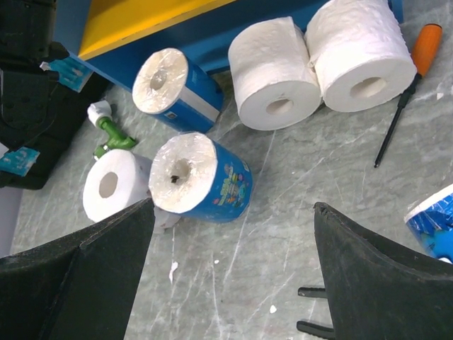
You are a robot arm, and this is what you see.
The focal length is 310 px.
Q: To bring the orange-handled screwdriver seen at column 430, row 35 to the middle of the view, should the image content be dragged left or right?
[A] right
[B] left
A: B
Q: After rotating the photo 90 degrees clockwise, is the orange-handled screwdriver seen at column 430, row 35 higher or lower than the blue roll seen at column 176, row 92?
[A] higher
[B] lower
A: B
